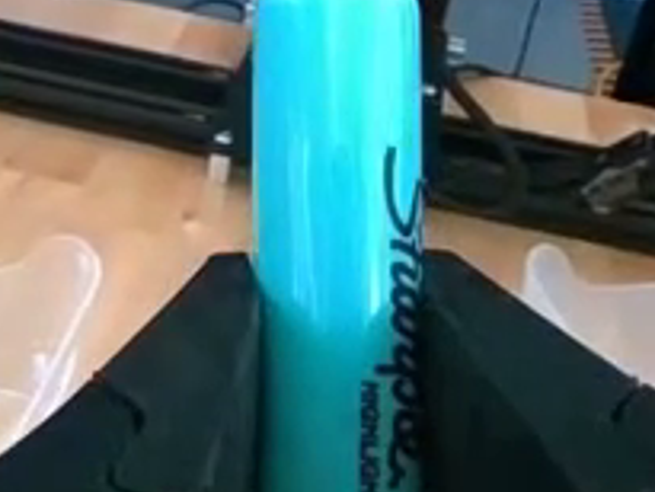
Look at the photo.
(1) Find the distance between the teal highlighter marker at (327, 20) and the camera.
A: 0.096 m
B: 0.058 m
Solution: A
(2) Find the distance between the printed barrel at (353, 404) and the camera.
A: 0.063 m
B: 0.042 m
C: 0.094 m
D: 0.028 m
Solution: C
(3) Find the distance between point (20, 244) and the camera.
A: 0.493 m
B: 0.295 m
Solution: A
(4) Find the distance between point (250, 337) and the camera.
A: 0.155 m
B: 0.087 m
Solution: B
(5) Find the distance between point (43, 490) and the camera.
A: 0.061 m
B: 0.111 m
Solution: A
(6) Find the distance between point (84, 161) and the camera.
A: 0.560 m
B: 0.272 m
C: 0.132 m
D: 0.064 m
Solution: A
